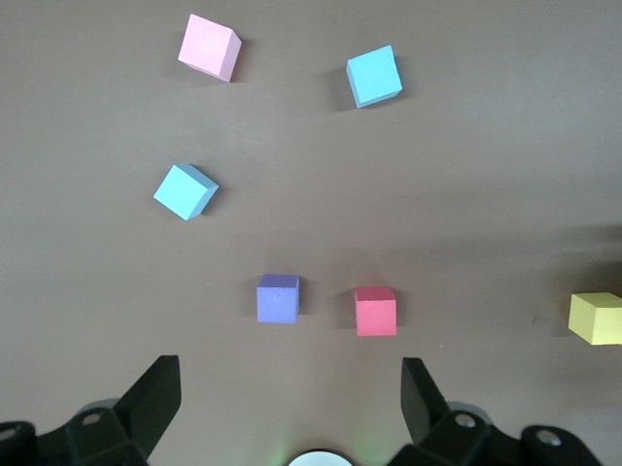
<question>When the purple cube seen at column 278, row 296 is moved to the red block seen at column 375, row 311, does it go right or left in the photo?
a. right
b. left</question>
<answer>a.</answer>
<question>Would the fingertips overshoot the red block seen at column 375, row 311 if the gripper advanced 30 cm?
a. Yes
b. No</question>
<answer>b.</answer>
